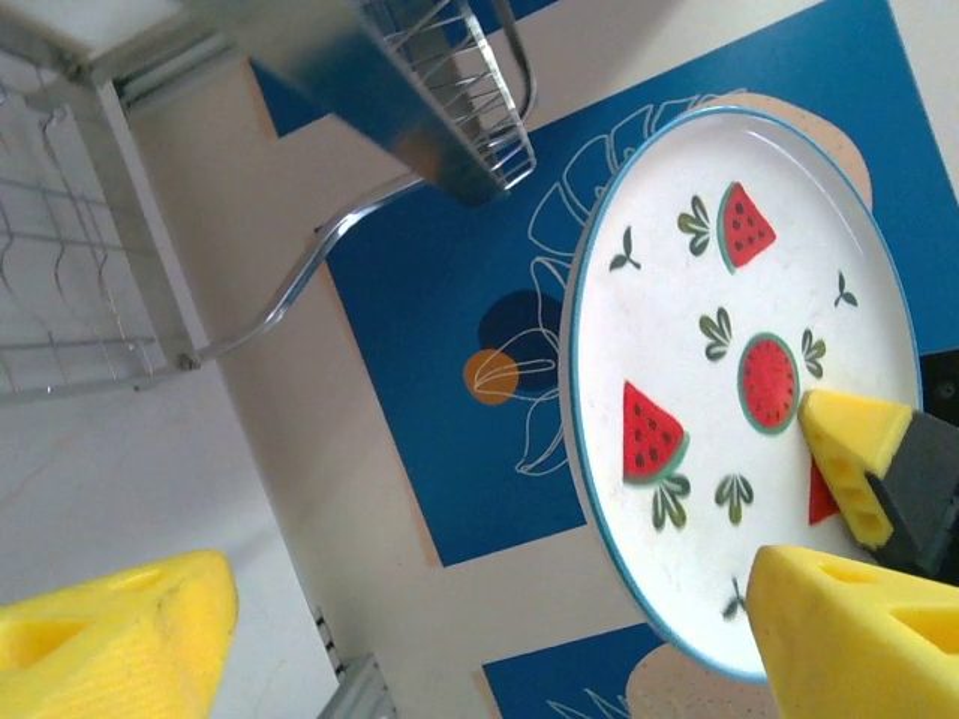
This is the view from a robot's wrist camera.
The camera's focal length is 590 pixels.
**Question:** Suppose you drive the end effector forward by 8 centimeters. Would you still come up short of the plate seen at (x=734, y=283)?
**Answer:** yes

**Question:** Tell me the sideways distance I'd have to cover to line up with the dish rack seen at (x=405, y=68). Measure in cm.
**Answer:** left: 2.7 centimeters

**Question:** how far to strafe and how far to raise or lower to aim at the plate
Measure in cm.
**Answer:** right: 9.4 centimeters, then up: 0.1 centimeters

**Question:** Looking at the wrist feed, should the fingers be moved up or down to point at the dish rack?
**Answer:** up

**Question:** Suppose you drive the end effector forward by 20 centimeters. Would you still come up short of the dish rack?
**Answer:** no

